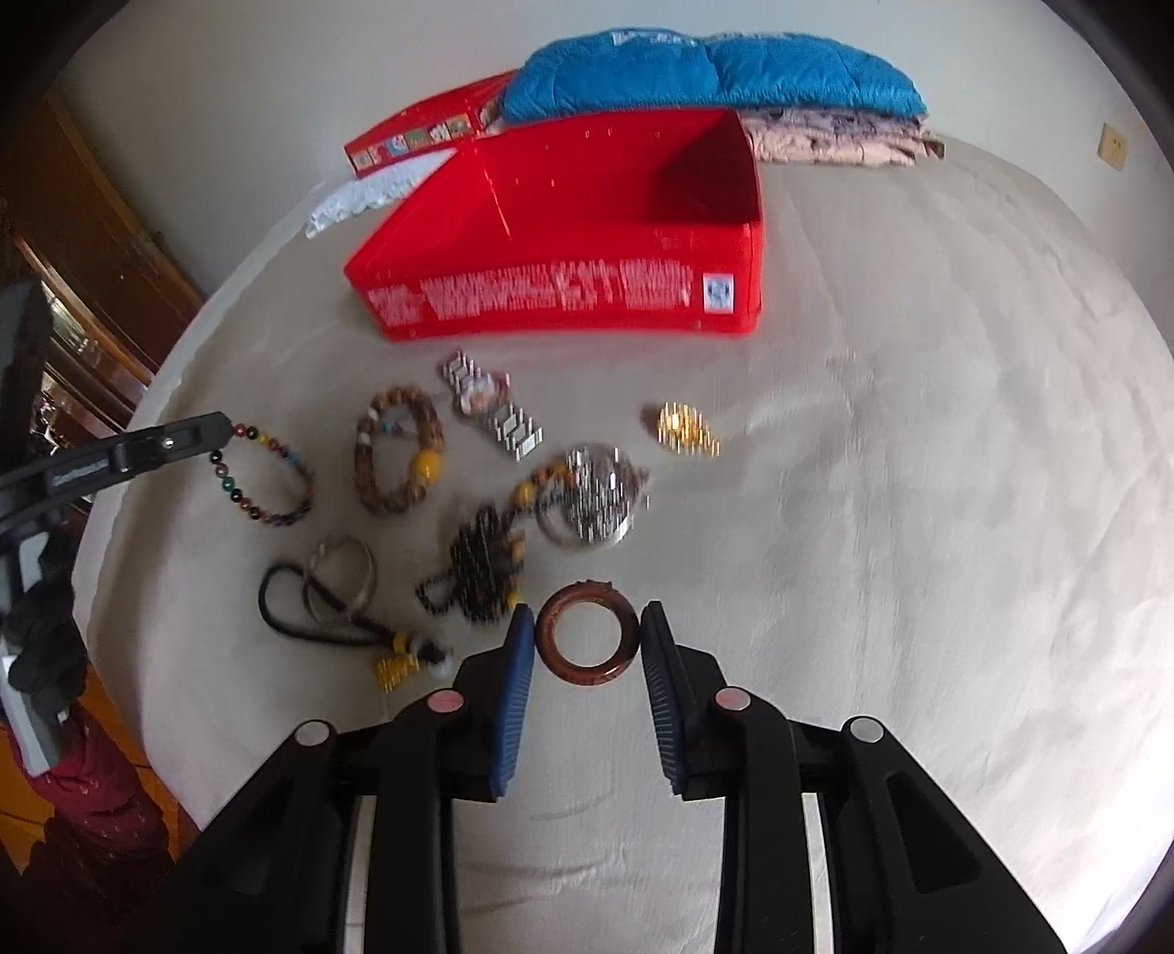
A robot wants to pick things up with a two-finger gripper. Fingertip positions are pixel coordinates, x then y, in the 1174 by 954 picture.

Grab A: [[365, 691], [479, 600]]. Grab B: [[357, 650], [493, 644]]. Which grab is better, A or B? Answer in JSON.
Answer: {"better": "B", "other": "slips"}

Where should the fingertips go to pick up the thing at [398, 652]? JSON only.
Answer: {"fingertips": [[359, 648], [491, 650]]}

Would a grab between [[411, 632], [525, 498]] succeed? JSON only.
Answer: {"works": false, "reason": "blocked"}

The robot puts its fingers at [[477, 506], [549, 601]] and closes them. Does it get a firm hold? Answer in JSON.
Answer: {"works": true}

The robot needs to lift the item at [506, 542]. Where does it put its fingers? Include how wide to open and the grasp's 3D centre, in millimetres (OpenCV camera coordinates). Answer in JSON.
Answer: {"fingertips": [[456, 522], [539, 621]], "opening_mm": 63, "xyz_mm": [-40, 29, 187]}

